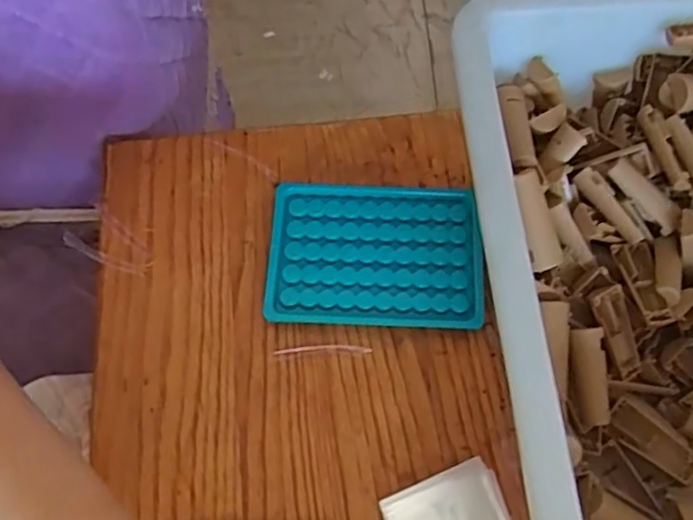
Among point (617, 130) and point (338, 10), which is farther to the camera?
point (338, 10)

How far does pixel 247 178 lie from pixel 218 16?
0.913m

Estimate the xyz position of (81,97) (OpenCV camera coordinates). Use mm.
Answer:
(-172, -106, 451)

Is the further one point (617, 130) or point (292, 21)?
point (292, 21)

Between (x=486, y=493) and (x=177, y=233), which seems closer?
(x=486, y=493)

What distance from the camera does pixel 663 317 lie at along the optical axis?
35.0 cm

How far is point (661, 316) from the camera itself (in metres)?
0.349

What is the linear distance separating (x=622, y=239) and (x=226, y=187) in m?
0.250

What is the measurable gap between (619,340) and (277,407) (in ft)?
0.641

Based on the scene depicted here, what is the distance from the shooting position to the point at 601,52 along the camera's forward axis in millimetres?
381

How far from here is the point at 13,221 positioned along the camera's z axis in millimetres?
552

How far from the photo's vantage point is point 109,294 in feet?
1.419

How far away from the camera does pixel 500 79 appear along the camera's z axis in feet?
1.273

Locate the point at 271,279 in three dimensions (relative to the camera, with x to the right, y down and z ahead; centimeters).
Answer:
(-4.6, 1.2, 42.4)

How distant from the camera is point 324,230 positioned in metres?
0.435

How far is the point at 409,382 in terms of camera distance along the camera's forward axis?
401mm

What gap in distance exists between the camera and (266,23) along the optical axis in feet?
3.992

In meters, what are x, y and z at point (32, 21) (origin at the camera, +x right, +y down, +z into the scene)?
(-0.182, -0.138, 0.404)

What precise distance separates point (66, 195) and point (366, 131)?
234 millimetres

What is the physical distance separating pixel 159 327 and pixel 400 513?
17.9 centimetres

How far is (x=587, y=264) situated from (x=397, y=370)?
4.92 inches

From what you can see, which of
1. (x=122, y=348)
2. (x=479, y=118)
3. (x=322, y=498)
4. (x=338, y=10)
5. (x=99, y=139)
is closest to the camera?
(x=479, y=118)

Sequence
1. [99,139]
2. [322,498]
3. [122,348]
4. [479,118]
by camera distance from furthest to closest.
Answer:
[99,139] → [122,348] → [322,498] → [479,118]
